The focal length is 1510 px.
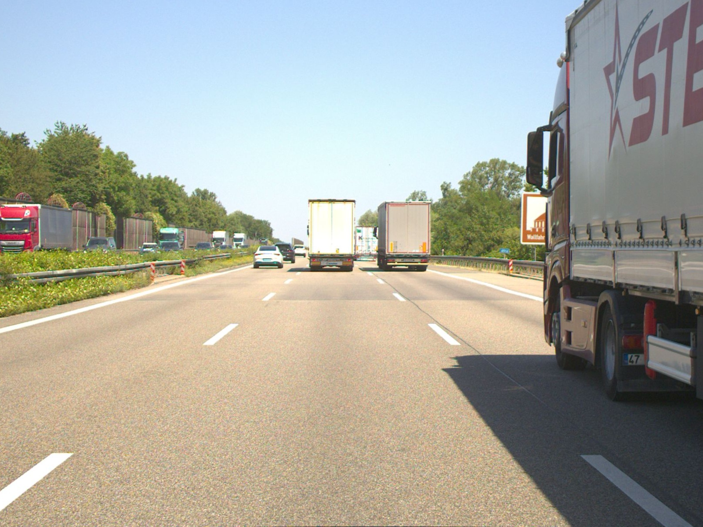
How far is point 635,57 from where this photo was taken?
44.4 ft

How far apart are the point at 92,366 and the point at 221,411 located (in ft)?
17.2

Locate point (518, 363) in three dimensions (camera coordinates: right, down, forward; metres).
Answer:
(2.13, 1.27, 19.21)

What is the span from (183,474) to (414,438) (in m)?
2.41

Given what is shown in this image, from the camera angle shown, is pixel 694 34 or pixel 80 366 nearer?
pixel 694 34

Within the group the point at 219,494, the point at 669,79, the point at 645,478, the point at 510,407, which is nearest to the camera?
the point at 219,494

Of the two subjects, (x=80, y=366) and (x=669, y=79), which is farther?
(x=80, y=366)

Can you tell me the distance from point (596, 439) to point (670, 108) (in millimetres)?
2672

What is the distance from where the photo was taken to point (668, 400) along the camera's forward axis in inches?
503

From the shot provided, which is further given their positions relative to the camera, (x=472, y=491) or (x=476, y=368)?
(x=476, y=368)

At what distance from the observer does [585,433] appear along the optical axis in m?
12.0

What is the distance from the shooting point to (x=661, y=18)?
12.3 m

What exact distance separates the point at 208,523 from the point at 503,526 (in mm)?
1603

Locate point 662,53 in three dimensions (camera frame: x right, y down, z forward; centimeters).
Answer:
(253, -170, 1223)

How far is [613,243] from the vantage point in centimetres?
1485

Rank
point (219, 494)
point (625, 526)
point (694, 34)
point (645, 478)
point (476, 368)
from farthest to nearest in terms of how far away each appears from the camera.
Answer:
point (476, 368) → point (694, 34) → point (645, 478) → point (219, 494) → point (625, 526)

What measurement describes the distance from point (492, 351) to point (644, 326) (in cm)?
767

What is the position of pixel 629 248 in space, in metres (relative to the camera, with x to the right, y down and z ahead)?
(2.59, -0.14, 13.96)

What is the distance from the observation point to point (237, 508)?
866 centimetres

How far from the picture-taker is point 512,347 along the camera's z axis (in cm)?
2208

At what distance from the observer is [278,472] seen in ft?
33.0

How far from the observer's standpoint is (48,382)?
1653 centimetres

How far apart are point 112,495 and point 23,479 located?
0.79m
